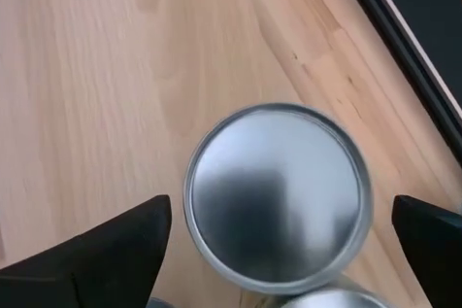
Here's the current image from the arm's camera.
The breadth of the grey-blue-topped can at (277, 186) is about 68 mm.
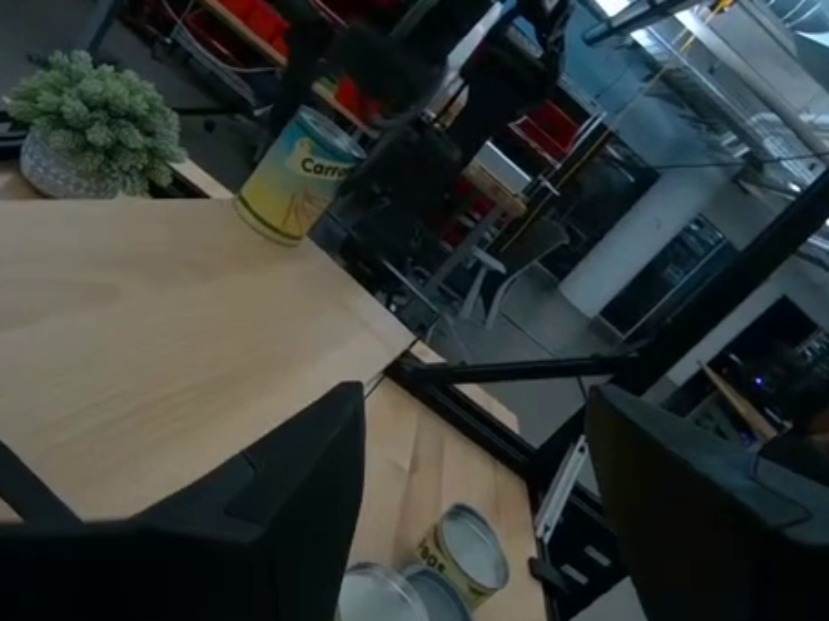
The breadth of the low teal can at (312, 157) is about 64 mm.
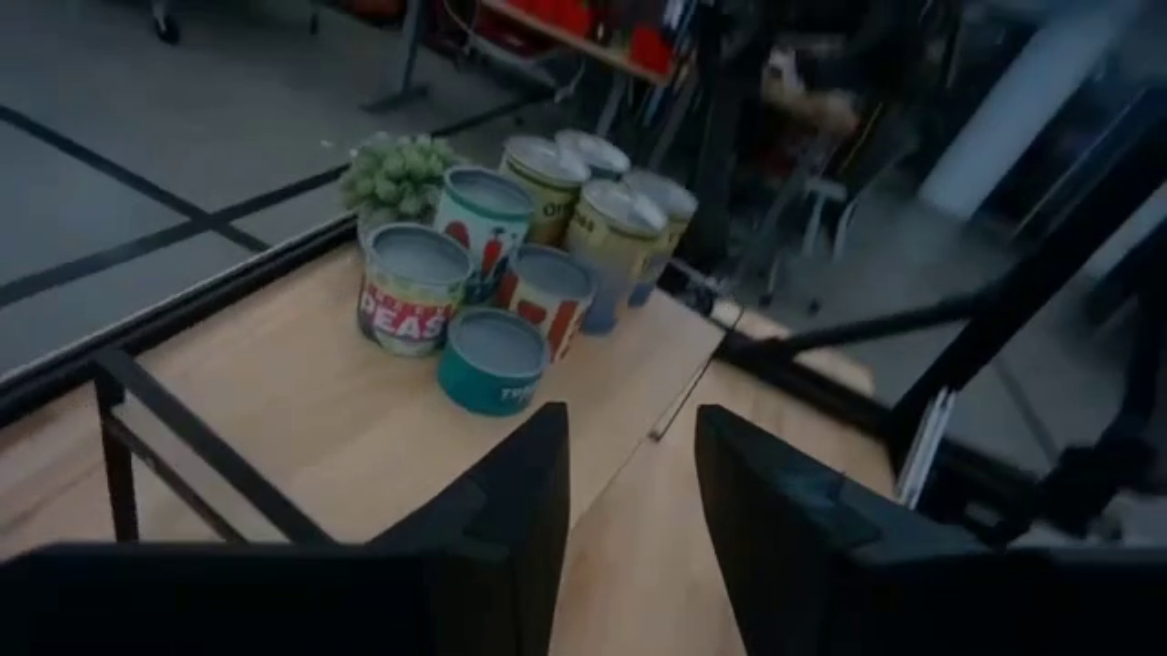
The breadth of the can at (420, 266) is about 56 mm.
